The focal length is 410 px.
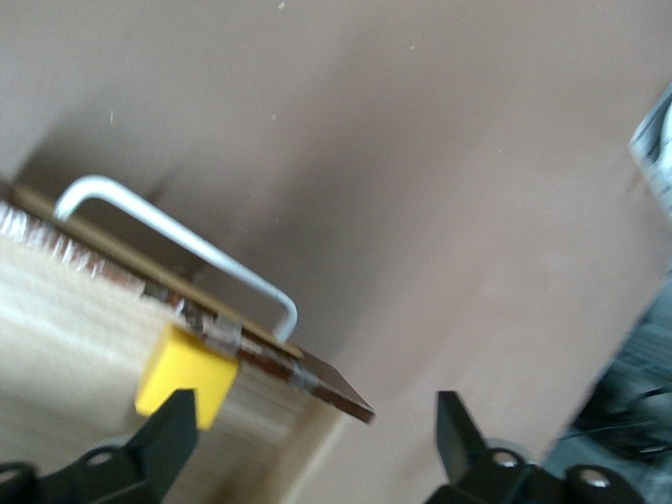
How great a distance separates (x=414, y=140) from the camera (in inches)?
18.63

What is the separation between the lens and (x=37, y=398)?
0.302 metres

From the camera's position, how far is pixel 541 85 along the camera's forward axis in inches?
20.57

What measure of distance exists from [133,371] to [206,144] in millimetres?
214

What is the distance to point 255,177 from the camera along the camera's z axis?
41.6 centimetres

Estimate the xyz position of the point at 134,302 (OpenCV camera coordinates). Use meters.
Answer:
(-0.155, 0.035, 0.308)

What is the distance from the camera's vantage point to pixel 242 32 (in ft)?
1.251

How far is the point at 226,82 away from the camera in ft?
1.266

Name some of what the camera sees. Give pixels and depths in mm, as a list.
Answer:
- block (184, 373): 270 mm

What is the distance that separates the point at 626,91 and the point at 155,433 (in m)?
0.720

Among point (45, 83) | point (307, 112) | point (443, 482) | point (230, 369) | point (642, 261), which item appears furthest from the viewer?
point (642, 261)

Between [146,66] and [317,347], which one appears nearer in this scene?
[146,66]

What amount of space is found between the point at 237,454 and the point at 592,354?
0.599m

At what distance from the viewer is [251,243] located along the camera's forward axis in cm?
42.8

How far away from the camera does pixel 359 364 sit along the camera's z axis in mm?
511

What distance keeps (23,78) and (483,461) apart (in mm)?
420

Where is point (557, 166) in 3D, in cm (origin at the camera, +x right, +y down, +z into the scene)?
(30.3, -12.5, 56.2)

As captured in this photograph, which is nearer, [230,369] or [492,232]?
[230,369]
